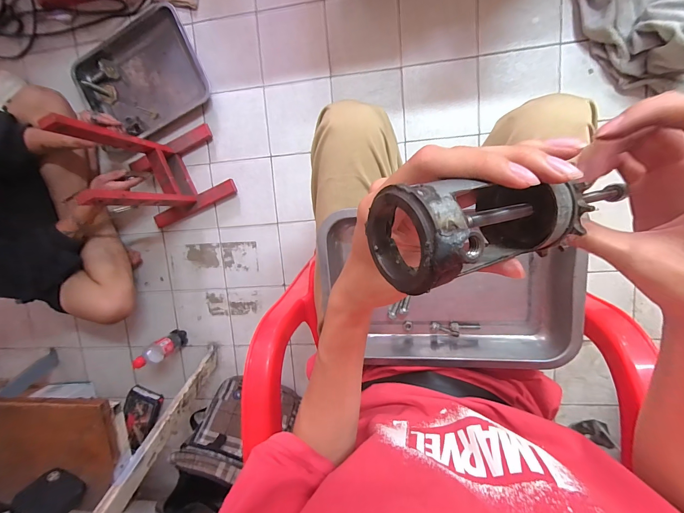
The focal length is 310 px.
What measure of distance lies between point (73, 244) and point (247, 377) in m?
0.95

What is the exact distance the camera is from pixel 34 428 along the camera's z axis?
0.80 m

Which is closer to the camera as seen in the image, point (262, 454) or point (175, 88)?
point (262, 454)

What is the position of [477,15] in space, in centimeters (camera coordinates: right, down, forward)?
(37.7, -67.0, 87.2)

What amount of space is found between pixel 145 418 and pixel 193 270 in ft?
2.10

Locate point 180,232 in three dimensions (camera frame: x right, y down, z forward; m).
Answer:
(-0.571, -0.087, 1.108)

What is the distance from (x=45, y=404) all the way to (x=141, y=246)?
551mm

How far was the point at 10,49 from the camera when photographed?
123.5cm

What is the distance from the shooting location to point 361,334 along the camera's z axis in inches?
10.24

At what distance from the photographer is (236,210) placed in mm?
1054

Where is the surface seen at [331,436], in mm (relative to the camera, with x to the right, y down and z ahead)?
(-10, 175, 304)

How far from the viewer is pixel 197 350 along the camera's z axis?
119.0 cm

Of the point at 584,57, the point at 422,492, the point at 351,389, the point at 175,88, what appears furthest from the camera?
the point at 175,88

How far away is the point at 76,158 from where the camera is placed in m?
1.02

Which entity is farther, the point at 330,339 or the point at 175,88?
the point at 175,88

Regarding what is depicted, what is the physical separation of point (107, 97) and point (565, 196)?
1.43m

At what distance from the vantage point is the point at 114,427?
74.9cm

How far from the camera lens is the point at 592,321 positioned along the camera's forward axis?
1.377 ft

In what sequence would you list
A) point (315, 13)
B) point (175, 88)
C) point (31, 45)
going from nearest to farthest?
point (315, 13)
point (175, 88)
point (31, 45)

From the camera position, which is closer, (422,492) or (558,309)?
(422,492)

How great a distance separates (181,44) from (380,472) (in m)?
1.27

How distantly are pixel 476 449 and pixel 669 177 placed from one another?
0.27 m

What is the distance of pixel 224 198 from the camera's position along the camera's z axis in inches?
41.15
